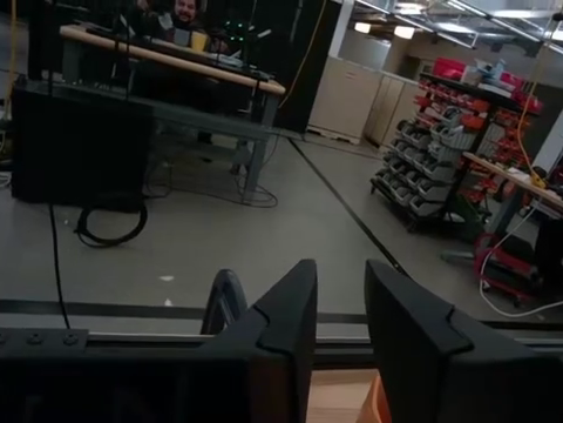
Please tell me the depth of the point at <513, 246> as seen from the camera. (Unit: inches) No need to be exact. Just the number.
106

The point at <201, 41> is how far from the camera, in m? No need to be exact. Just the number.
2.49

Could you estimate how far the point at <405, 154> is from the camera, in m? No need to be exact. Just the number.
3.49

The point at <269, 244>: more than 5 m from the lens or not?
No

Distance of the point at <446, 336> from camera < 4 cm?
No

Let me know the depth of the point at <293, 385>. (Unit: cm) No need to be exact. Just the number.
6

